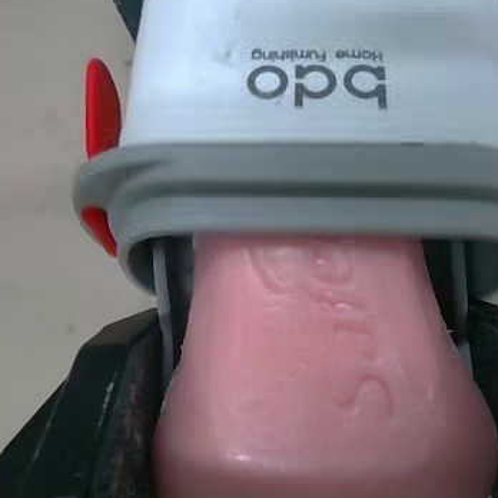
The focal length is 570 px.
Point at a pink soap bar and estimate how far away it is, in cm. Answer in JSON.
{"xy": [328, 441], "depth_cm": 7.0}
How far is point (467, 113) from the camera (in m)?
0.08
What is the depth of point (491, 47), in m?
0.09
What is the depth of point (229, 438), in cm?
7.1
